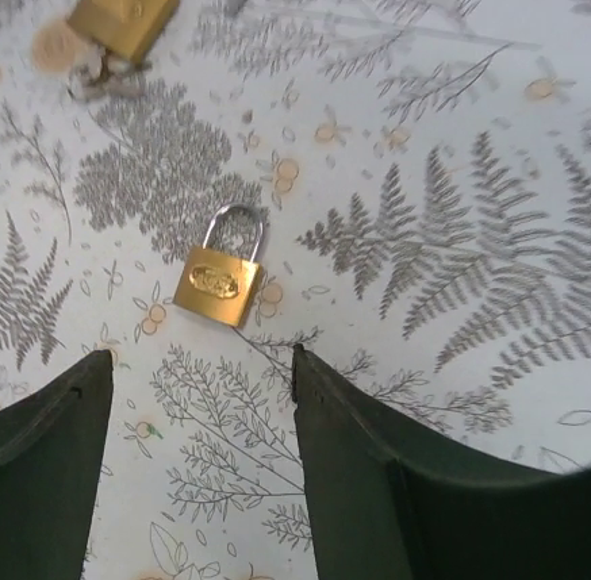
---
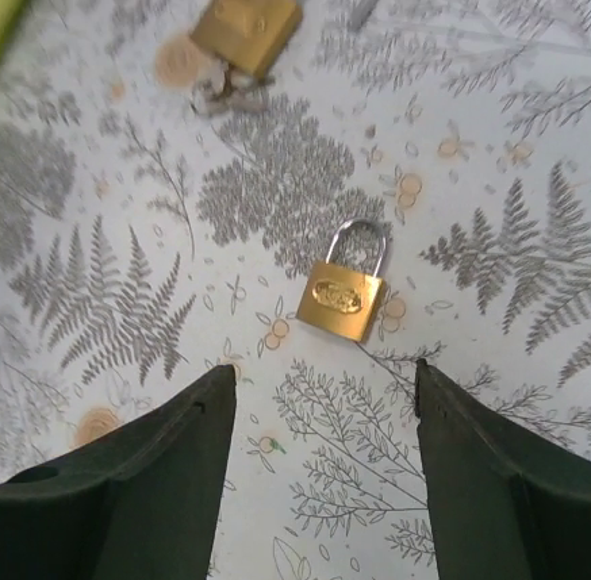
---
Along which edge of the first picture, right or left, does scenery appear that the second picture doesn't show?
right
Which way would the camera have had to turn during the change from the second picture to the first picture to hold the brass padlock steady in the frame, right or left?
left
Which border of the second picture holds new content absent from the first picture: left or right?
left
